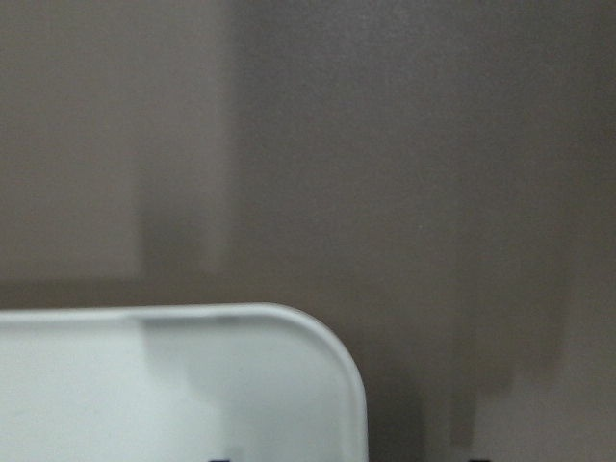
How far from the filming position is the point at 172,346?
0.167 metres

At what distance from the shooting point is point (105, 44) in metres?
0.158

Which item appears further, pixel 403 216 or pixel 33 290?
pixel 33 290

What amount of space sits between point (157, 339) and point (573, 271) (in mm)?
148

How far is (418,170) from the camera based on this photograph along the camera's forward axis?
0.492ft

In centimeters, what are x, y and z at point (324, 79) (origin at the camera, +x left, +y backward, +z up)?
(-0.5, -15.0, 5.1)

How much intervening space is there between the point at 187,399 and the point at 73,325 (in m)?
0.052

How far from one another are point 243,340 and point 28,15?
141mm

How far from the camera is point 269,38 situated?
15.1 centimetres

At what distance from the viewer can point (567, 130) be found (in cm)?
14.2

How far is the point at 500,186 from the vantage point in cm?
14.7

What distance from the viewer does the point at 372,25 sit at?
5.76 inches

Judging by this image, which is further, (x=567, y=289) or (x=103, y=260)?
(x=103, y=260)

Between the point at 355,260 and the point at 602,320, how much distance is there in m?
0.084

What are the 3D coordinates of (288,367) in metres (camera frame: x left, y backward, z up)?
(0.008, -0.159, -0.049)

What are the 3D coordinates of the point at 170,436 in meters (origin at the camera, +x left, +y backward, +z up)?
(0.053, -0.172, -0.080)

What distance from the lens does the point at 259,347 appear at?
0.528 ft

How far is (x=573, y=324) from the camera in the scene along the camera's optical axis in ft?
0.490

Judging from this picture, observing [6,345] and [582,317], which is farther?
[6,345]

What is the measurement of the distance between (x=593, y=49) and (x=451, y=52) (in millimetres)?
43

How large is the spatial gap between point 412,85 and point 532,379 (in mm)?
108
